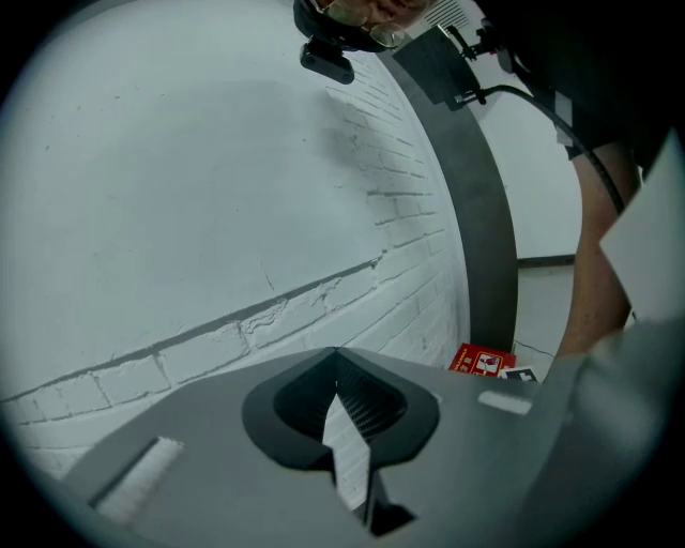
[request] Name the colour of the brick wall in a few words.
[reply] White
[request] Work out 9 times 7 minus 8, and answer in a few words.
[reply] It is 55
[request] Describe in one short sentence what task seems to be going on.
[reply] Someone seems to be holding or setting up a gripper device, with no clear object being handled.
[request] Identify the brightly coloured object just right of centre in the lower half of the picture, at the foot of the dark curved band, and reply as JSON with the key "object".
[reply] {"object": "red printed sign or box"}
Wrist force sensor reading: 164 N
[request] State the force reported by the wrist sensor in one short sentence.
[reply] The wrist sensor reports a force of 164 N.
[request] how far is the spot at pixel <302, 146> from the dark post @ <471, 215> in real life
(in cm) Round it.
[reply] about 63 cm
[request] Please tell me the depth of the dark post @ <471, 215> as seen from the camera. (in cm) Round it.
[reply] about 51 cm
